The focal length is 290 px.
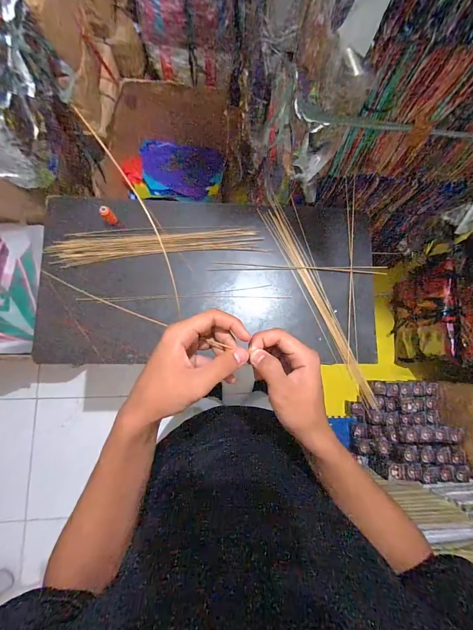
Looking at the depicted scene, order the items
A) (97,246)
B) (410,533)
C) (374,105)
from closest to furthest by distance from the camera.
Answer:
(410,533), (374,105), (97,246)

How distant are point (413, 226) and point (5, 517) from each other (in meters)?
2.076

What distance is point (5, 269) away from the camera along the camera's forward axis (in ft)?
3.150

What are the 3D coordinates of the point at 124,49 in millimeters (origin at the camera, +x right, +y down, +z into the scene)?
(-460, -1106, 1274)

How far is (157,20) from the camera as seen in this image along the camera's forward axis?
3.863 feet

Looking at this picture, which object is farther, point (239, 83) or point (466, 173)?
point (239, 83)

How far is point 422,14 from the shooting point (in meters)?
0.425

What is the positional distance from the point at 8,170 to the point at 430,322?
1.491 metres

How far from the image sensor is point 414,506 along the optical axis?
1014 millimetres

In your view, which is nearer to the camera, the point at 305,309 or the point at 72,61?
the point at 305,309

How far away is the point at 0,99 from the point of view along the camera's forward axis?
0.625 metres

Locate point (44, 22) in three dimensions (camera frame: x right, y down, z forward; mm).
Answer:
(-507, -778, 828)

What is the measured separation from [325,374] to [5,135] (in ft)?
2.970

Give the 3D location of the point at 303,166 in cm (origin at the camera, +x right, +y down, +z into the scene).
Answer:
(17.9, -38.8, 76.0)

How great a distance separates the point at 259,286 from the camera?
28.34 inches

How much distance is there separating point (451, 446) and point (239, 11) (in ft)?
6.204

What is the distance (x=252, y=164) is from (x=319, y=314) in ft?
2.684

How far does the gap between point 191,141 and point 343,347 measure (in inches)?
46.08

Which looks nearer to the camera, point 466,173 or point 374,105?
point 374,105

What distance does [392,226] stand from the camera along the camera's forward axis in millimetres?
1068

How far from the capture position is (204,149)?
4.449ft

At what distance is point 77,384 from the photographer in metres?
1.424

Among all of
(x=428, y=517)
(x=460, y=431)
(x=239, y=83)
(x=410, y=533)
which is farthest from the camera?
(x=239, y=83)
